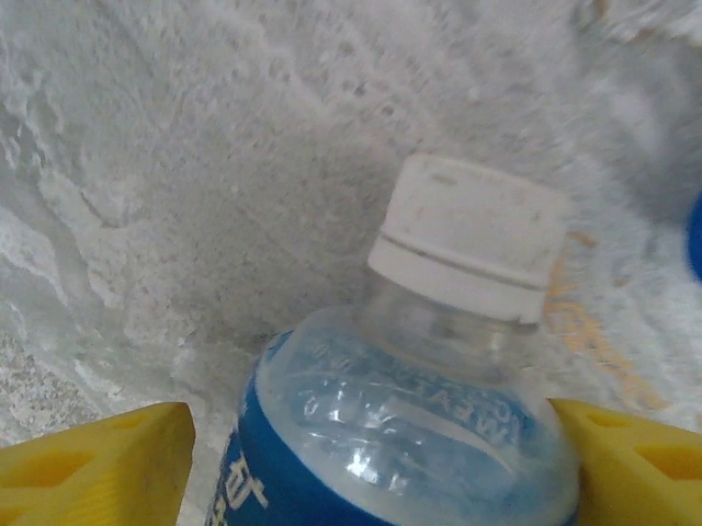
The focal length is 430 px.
Operator: Determine how far the end effector tips are from the blue label at (318, 490). In centimetres, please. Number only.
Robot: 3.3
